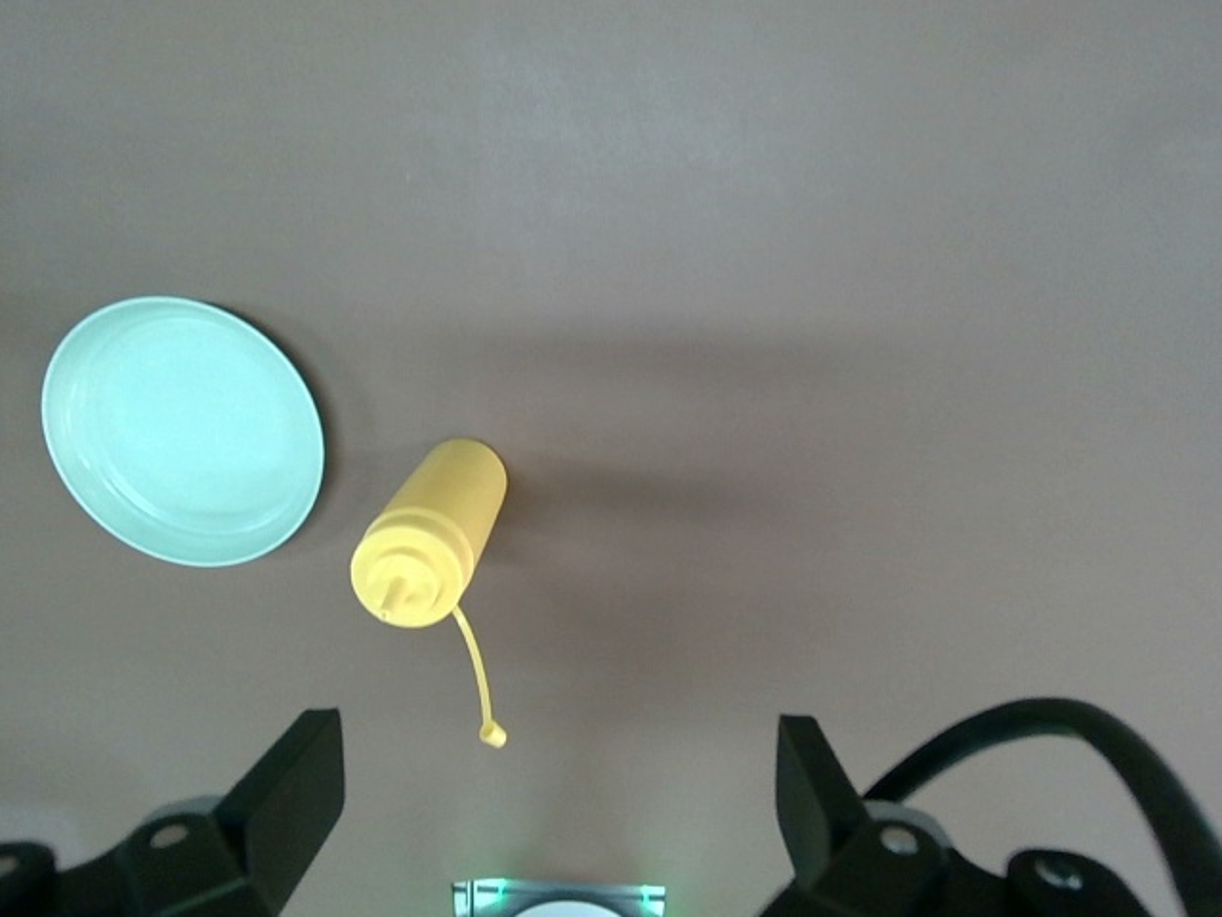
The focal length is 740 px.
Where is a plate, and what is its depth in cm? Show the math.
Position in the image: (180, 421)
Opposite edges: (77, 325), (288, 535)
Apparent size = sqrt((288 - 77)**2 + (535 - 325)**2) = 298 px
Actual size ~ 20.0 cm
Distance from the camera = focal length * actual size / apparent size = 740 * 20.0 / 298 = 49.7 cm
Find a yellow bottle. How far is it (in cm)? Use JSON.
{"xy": [417, 554], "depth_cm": 38.9}
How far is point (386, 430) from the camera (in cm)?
54.5
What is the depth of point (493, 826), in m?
0.659
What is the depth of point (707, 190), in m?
0.490
